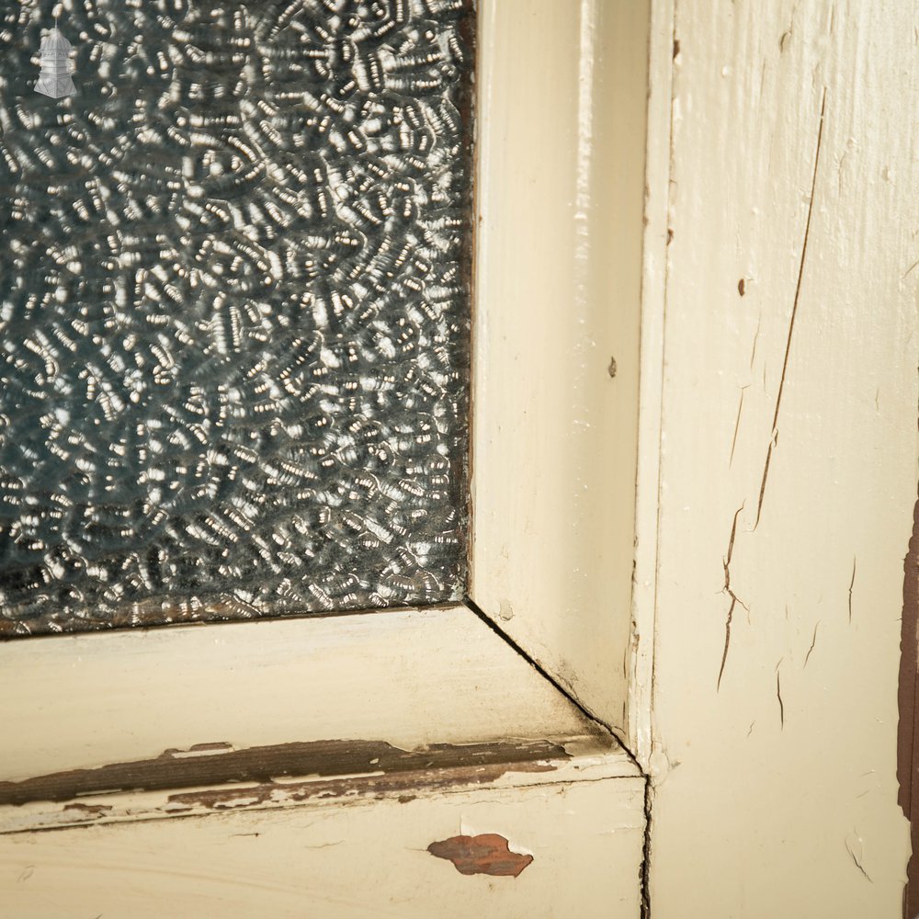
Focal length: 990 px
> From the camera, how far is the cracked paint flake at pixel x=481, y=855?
33.4 cm
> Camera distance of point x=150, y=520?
34.2 cm
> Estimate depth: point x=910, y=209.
33.8 cm
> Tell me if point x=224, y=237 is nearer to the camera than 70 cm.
Yes
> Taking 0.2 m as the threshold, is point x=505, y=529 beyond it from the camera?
Yes
